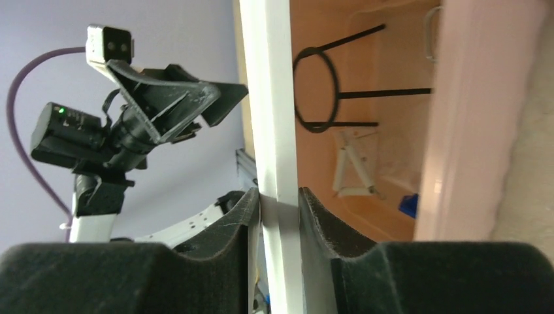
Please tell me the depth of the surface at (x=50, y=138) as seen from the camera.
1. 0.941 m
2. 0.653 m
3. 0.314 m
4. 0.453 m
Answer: 3. 0.314 m
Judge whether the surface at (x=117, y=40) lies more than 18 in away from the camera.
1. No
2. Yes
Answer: 1. No
